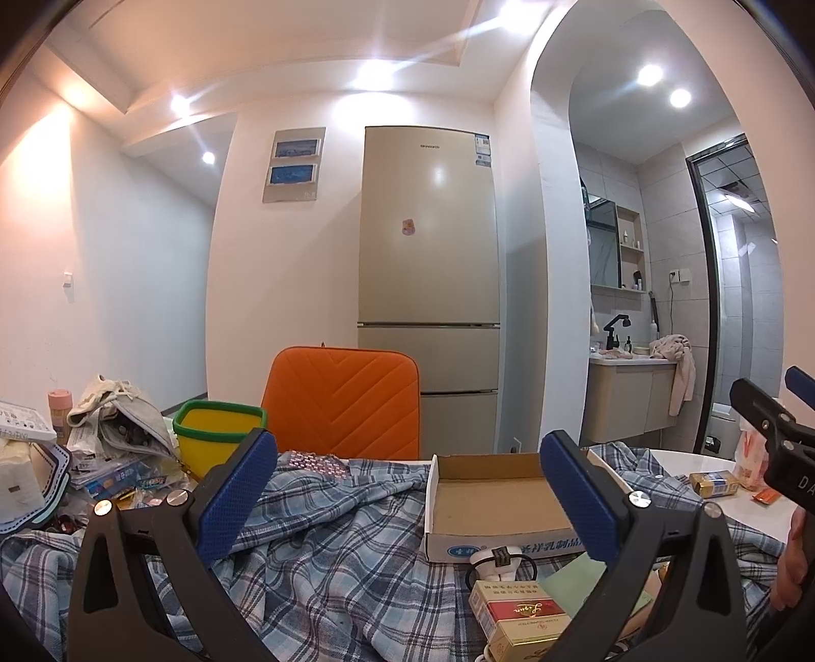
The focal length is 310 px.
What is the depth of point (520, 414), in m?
1.44
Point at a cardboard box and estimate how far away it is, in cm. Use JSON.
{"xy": [482, 502], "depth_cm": 35.3}
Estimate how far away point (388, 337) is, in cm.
108.7
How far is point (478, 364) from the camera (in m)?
1.12
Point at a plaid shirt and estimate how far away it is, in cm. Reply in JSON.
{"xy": [324, 571], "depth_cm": 22.1}
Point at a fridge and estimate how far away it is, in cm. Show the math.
Position in the image: (428, 235)
Edge pixels: (359, 290), (498, 294)
Apparent size = √((498 - 359)² + (294 - 290)²) = 139 px
Actual size ≈ 50.7 cm
Distance = focal length × actual size / apparent size = 310 × 50.7 / 139 = 113.1 cm
